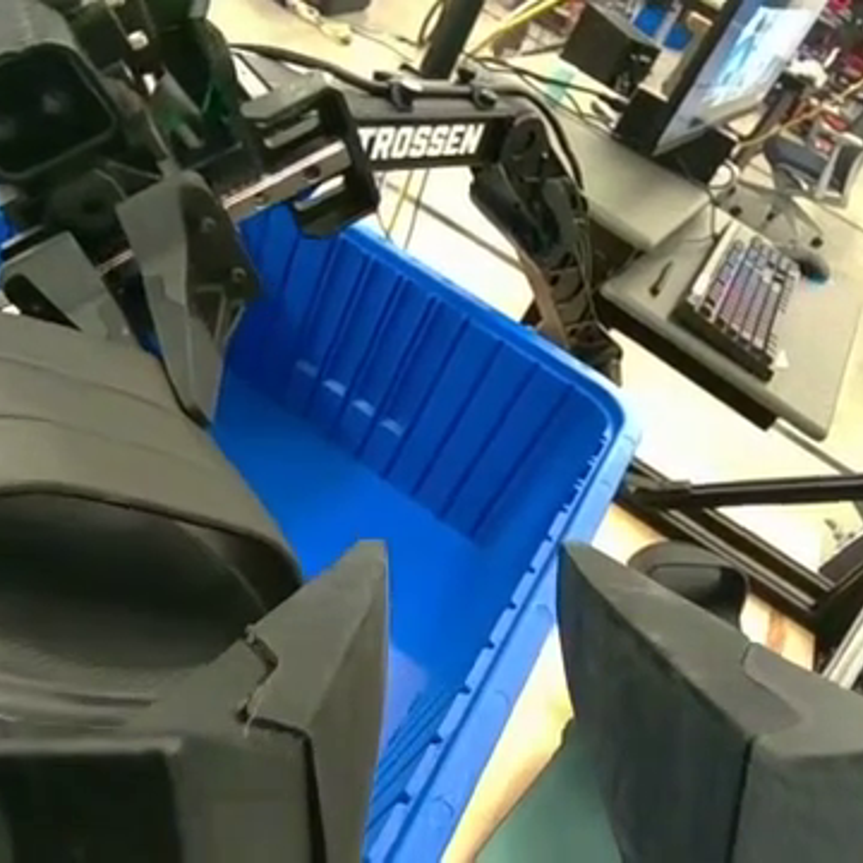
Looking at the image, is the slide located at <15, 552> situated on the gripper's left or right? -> Left.
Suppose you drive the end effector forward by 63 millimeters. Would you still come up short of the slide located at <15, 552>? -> No.
